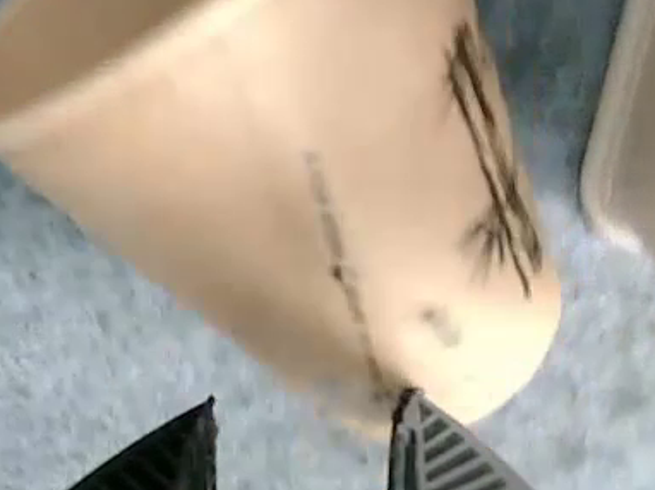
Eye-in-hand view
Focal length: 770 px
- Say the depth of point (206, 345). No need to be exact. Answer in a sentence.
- The camera sees point (206, 345) at a depth of 17 centimetres.
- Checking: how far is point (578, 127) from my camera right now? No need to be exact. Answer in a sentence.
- Looking through the camera, point (578, 127) is about 16 centimetres away.
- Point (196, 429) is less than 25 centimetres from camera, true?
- Yes.
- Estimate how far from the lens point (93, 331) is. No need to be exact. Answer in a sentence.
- Measured from the camera, point (93, 331) is 17 centimetres away.
